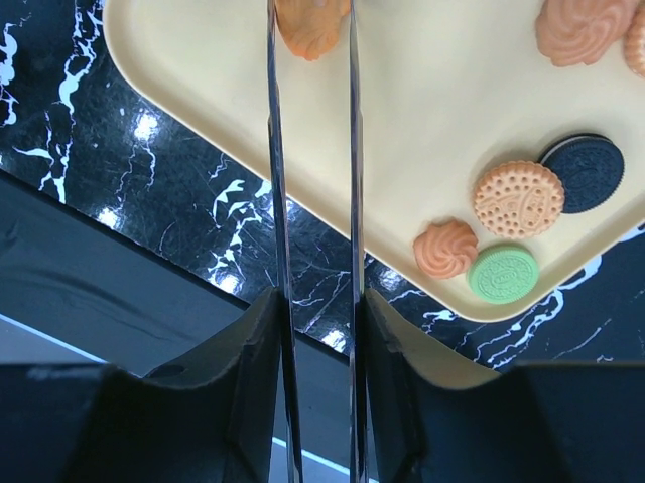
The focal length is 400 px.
the point at (31,128) depth (from camera) = 23.6 cm
depth at the point at (437,42) = 20.1 cm
the point at (625,35)/the point at (56,200) closer to camera = the point at (625,35)
the point at (31,128) to the point at (601,56) dist = 31.9 cm
distance from camera to the point at (182,327) = 31.0 cm
the point at (601,56) depth value = 19.4 cm
